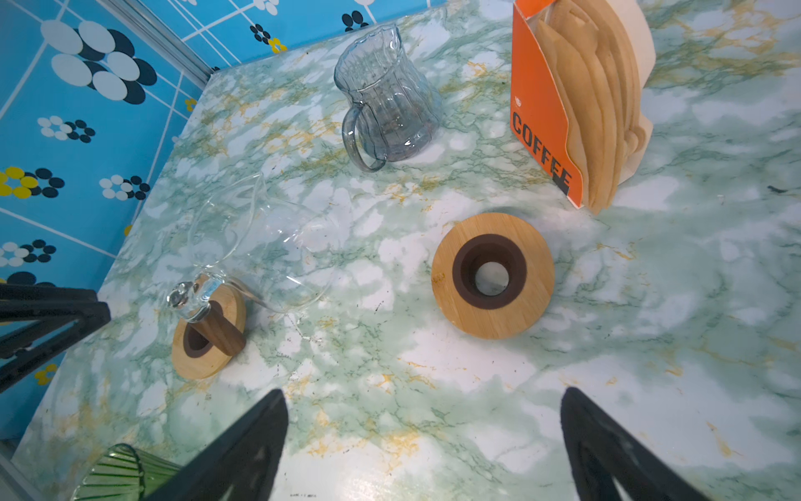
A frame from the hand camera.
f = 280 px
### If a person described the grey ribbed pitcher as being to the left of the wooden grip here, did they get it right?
no

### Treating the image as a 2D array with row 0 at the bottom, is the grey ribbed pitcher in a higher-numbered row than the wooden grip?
yes

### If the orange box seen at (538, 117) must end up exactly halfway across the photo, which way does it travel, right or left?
left

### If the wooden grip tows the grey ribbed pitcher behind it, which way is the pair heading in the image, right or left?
left

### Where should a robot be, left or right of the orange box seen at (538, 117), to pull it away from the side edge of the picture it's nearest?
left

